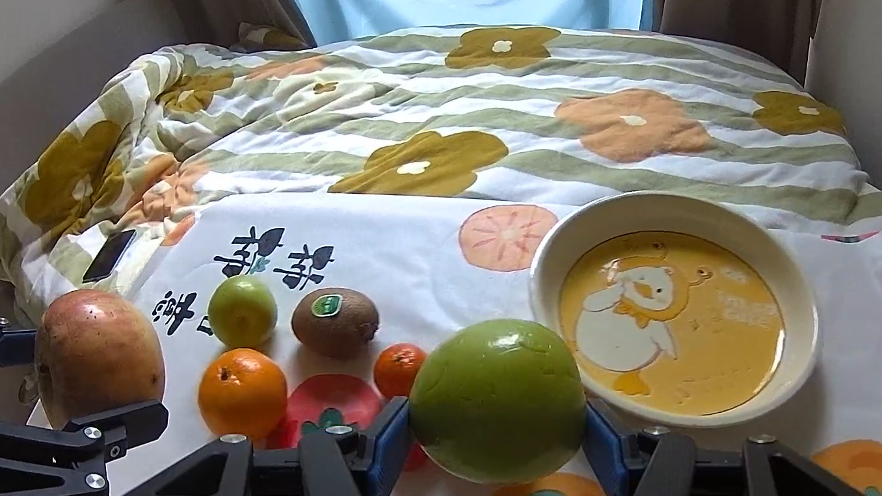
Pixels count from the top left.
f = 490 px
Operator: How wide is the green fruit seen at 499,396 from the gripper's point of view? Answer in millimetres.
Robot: approx. 48 mm
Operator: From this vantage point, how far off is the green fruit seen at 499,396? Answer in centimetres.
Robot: approx. 12.0 cm
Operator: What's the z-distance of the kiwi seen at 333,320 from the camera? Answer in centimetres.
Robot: approx. 29.8 cm
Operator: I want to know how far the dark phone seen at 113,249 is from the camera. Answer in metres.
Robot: approx. 0.738 m
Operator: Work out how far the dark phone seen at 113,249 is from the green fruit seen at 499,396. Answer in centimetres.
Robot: approx. 97.8 cm
